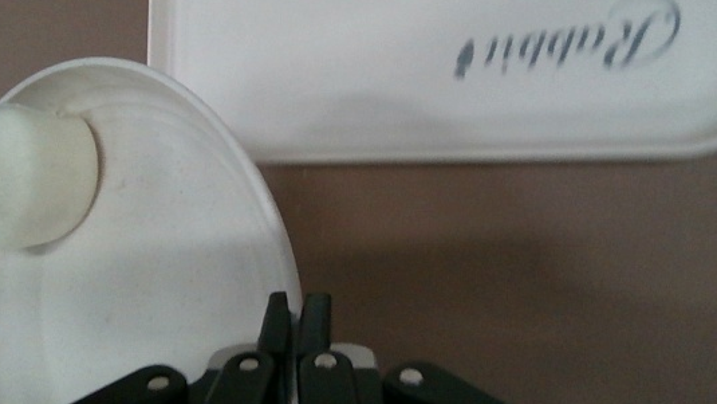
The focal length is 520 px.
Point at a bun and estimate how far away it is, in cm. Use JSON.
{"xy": [20, 179], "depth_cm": 20.7}
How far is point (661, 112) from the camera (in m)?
0.191
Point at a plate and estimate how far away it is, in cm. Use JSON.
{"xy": [105, 334], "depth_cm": 21.4}
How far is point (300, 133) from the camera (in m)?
0.266
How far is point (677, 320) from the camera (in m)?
0.187
